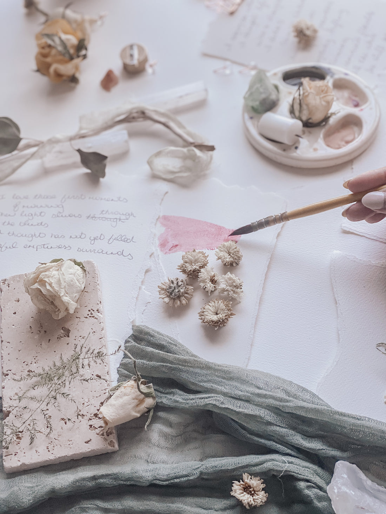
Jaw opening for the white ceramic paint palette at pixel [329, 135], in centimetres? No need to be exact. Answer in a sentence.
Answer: The physical width of the white ceramic paint palette at pixel [329, 135] comes out to 12 cm.
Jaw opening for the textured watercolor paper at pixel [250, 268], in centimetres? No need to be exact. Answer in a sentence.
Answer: The physical width of the textured watercolor paper at pixel [250, 268] comes out to 9 cm.
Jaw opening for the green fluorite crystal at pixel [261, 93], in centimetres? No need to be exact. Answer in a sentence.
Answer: The physical width of the green fluorite crystal at pixel [261, 93] comes out to 3 cm.
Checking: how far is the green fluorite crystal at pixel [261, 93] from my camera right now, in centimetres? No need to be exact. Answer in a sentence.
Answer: Looking through the camera, the green fluorite crystal at pixel [261, 93] is about 62 cm away.
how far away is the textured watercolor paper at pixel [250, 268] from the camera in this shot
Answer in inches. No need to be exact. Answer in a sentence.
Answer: The z-distance from the camera to the textured watercolor paper at pixel [250, 268] is 22 in.
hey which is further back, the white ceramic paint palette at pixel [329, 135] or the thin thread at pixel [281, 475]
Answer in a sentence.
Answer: As for the white ceramic paint palette at pixel [329, 135] and the thin thread at pixel [281, 475], the farther away is the white ceramic paint palette.
